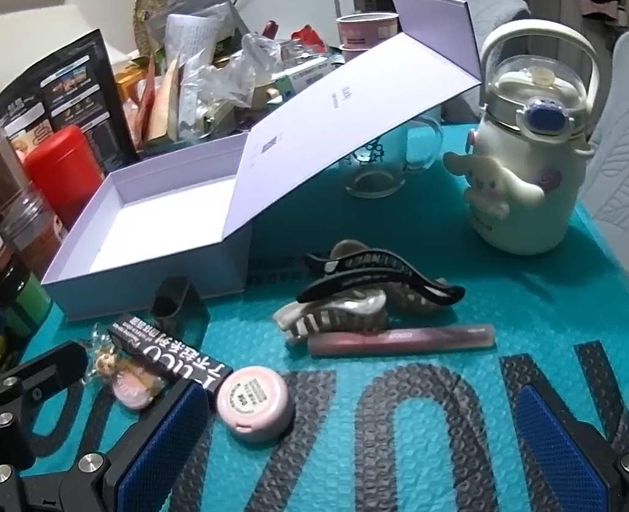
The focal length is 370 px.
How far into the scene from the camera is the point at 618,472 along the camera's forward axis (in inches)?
1.98

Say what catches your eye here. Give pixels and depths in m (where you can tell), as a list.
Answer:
- small dark cup (171, 304): 0.292 m
- cream character kettle (528, 179): 0.229 m
- round pink compact (255, 395): 0.226 m
- black PUCO carton (170, 352): 0.257 m
- glass mug (388, 161)
- pink lip-gloss tube (401, 340): 0.245 m

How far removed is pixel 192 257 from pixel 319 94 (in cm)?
21.1

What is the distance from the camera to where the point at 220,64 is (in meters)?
0.646

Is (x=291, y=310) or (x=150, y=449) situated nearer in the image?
(x=150, y=449)

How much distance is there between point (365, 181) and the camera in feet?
1.263

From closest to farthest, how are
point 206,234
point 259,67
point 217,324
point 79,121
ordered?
point 217,324
point 206,234
point 79,121
point 259,67

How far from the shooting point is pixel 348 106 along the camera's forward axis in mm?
300

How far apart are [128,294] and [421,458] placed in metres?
0.287

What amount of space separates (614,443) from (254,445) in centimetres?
23.7

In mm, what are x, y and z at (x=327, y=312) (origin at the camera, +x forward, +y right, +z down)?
(255, 9, 38)

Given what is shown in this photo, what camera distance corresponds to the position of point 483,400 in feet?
0.691

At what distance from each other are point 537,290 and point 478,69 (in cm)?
17.9

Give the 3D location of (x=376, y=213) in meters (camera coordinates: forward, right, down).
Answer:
(0.376, 0.062, -0.043)

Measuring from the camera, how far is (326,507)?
18.2 cm

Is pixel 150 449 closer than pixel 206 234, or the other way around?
pixel 150 449

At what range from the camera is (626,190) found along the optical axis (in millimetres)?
356

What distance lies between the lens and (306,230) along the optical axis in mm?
375
